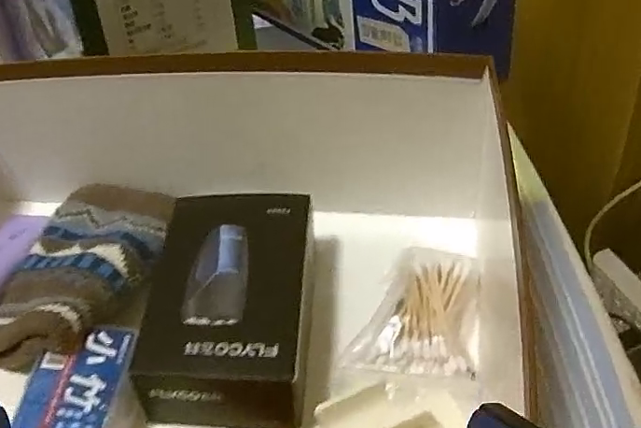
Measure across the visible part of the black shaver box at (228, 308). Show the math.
Real size ≈ 8.0 cm
Edges: (147, 304), (307, 313)
Size in the image = √((307 - 147)² + (313 - 304)²) = 160 px
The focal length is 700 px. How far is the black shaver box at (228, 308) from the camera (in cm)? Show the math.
Depth = focal length × real size / size in the image = 700 × 8.0 / 160 = 35.0 cm
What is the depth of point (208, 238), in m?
0.377
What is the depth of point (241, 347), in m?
0.323
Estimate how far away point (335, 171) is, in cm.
41.4
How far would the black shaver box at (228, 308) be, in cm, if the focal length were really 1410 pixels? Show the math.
Depth = focal length × real size / size in the image = 1410 × 8.0 / 160 = 70.5 cm
